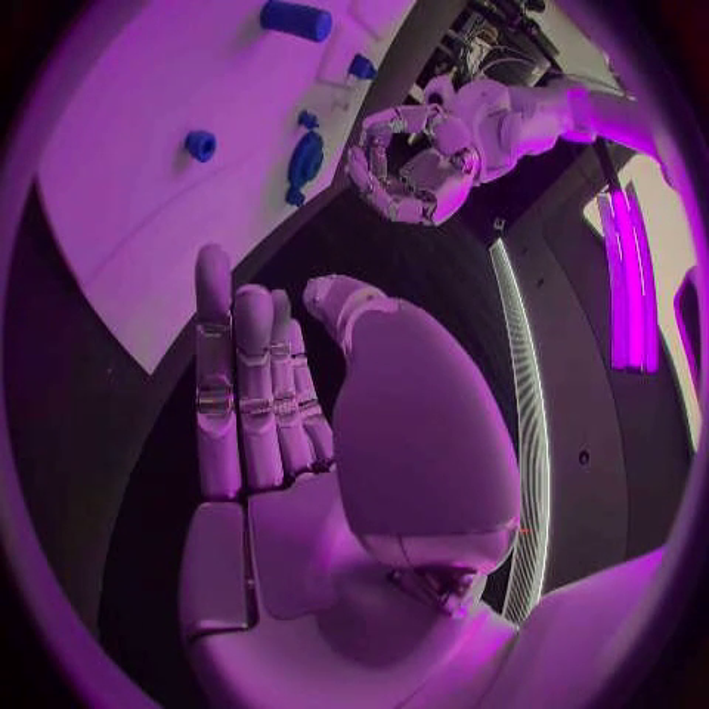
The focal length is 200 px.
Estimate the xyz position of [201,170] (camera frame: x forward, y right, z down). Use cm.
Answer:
(8.7, -9.7, -9.7)

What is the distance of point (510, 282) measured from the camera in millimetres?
1920

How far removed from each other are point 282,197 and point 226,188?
112mm

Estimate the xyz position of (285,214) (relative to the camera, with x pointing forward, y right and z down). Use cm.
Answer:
(25.3, -9.3, -16.3)

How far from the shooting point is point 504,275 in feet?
6.647

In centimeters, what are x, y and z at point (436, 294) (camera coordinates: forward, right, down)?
(107.3, 50.3, -28.0)

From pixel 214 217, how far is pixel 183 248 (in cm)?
3.5

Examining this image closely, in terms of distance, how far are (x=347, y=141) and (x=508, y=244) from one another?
297.1 centimetres

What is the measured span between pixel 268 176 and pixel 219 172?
0.239ft

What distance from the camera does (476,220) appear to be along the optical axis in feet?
7.207

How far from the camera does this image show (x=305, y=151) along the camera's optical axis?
0.580ft

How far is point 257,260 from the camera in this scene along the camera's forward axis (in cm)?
26.5

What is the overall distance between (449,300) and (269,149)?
48.58 inches

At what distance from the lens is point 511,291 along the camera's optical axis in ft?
6.123

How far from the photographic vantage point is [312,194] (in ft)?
0.980

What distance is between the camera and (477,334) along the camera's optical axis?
1.234 meters

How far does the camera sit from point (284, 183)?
0.199 m
